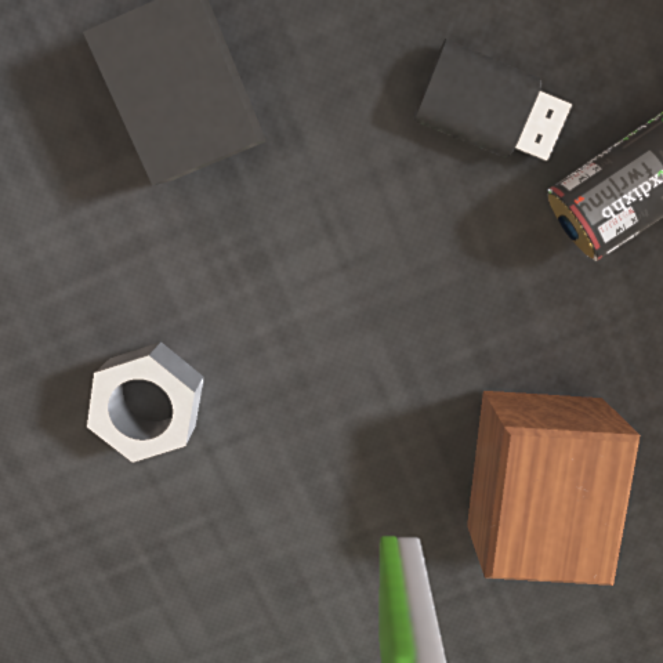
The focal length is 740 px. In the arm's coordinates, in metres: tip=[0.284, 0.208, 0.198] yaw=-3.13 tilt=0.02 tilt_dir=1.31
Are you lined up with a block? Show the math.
Block: pixel (550, 488)
Spot straight below the gripper: (214, 372)
Error right in the picture ≈ 0.085 m
Error up in the picture ≈ -0.020 m
Picture right, in the arm's axes = (cos(yaw), sin(yaw)) = (cos(-3.13), sin(-3.13)) = (-1.000, -0.012)
Picture up, in the arm's axes = (-sin(yaw), cos(yaw)) = (0.012, -1.000)
Move = error right × picture right + error up × picture up = 0.085 × (-1.000, -0.012) + (-0.020) × (0.012, -1.000) = (-0.085, 0.019) m
New position = tip + move = (0.284, 0.208) + (-0.085, 0.019) = (0.199, 0.227) m
Length of the move = √((-0.085)² + 0.019²) = 0.087 m
Lined up (within 0.02 m)? 0.087 ≥ 0.02, so no
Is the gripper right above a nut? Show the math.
Nut: pixel (129, 424)
Spot straight below the gripper: (214, 372)
Error right in the picture ≈ -0.022 m
Error up in the picture ≈ -0.013 m
Picture right, in the arm's axes = (cos(yaw), sin(yaw)) = (cos(-3.13), sin(-3.13)) = (-1.000, -0.012)
Picture up, in the arm's axes = (-sin(yaw), cos(yaw)) = (0.012, -1.000)
Move = error right × picture right + error up × picture up = -0.022 × (-1.000, -0.012) + (-0.013) × (0.012, -1.000) = (0.022, 0.013) m
New position = tip + move = (0.284, 0.208) + (0.022, 0.013) = (0.306, 0.221) m
Length of the move = √(0.022² + 0.013²) = 0.026 m
Lined up (within 0.02 m)? 0.026 ≥ 0.02, so no
